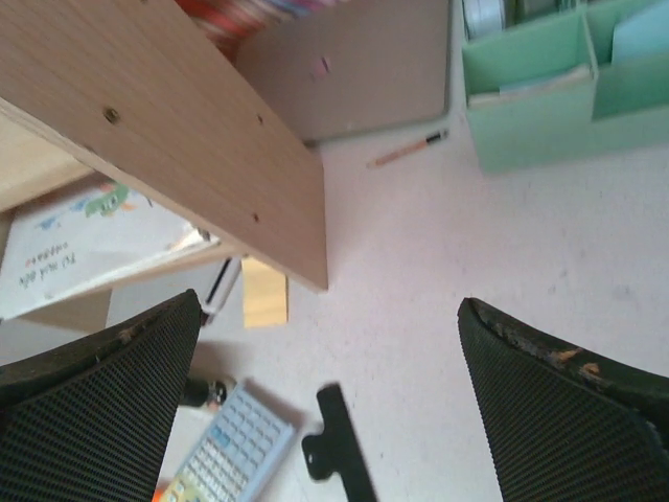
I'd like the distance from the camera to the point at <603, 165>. Approximately 0.331 m
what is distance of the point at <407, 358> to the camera Approximately 0.348 m
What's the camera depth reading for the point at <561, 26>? Approximately 0.291 m
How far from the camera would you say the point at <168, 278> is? Approximately 0.509 m
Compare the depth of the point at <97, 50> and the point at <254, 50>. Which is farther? The point at <254, 50>
